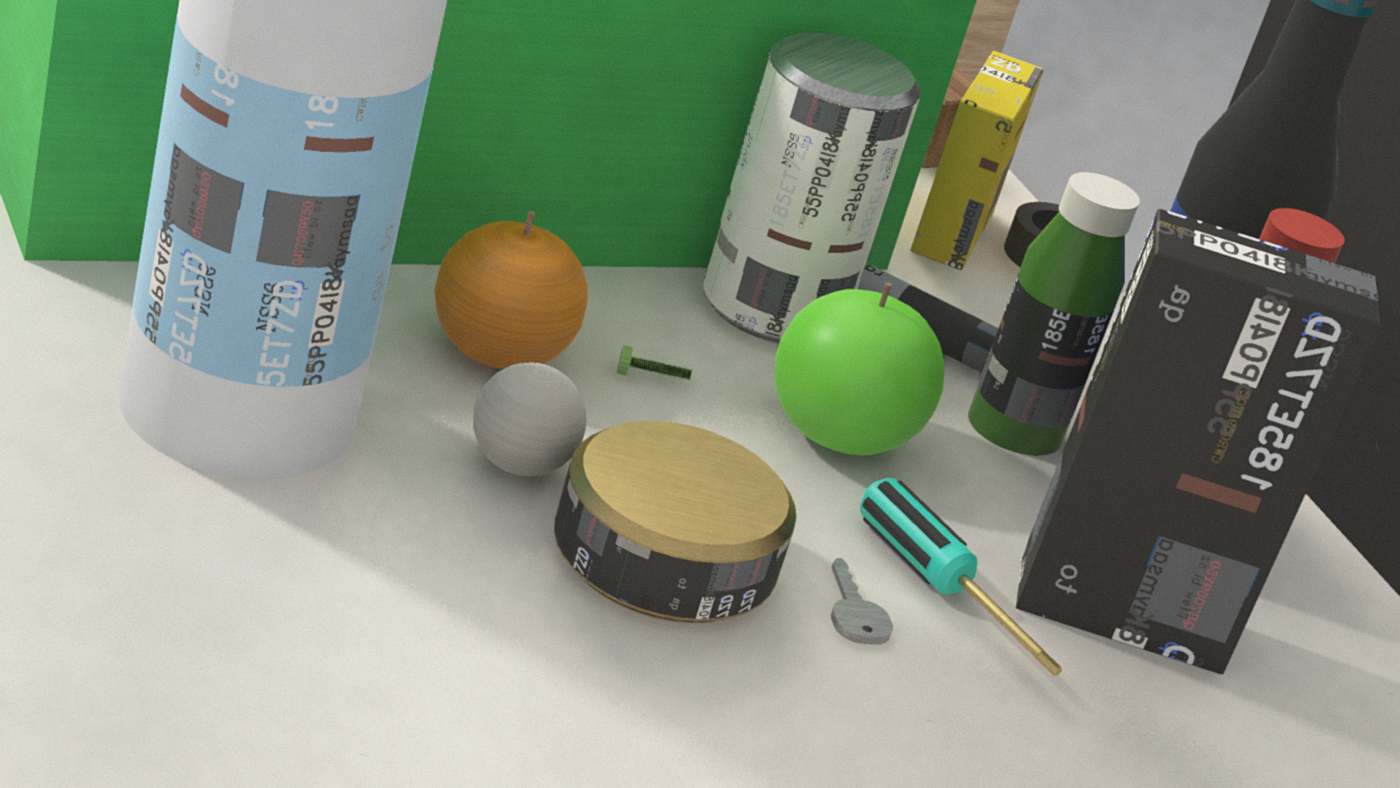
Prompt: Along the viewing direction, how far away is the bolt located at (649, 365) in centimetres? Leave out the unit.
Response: 101.5

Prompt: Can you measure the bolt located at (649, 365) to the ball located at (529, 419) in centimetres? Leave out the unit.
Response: 11.7

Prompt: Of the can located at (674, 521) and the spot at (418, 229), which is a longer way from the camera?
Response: spot at (418, 229)

